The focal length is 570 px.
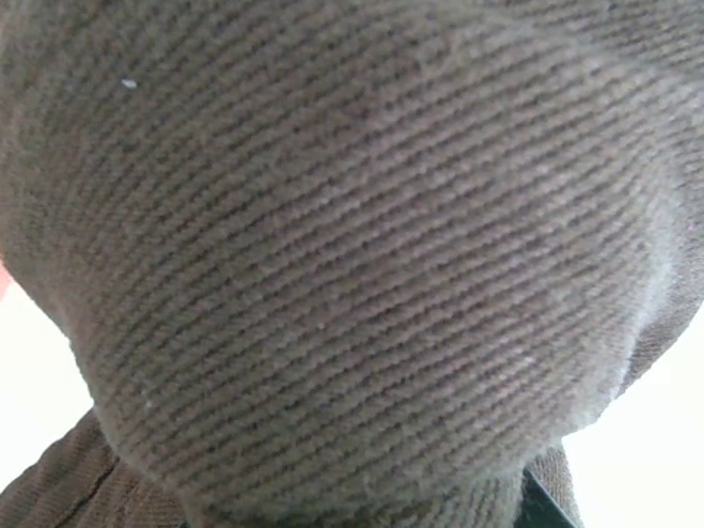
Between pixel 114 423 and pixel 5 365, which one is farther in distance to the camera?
pixel 5 365

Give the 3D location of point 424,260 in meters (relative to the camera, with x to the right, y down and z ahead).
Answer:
(0.007, 0.000, 0.054)

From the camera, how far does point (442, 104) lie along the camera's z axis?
0.172 feet

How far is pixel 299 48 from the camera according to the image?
0.173ft

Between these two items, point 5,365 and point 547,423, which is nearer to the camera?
point 547,423

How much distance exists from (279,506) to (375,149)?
0.119ft

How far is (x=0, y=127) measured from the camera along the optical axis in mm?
65

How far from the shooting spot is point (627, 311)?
0.212ft

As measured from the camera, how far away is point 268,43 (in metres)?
0.05

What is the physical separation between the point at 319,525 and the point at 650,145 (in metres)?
0.05

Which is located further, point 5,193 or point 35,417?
point 35,417

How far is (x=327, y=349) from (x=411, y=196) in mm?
17

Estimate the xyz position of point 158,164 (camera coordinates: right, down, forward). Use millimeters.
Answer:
(-19, -10, 57)

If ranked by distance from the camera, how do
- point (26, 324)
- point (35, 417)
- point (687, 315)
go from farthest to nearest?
point (35, 417) > point (26, 324) > point (687, 315)

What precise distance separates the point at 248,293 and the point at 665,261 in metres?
0.05

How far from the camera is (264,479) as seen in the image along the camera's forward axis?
57mm

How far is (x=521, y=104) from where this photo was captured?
54 mm

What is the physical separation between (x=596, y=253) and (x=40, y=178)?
0.201 ft

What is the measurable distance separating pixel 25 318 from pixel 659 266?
31.8 cm

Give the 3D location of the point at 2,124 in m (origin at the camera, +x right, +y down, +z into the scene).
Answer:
(-0.040, -0.016, 0.065)

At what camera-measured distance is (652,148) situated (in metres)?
0.06

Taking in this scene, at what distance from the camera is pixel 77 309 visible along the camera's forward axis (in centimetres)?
6.6

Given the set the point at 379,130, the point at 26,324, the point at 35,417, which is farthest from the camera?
the point at 35,417
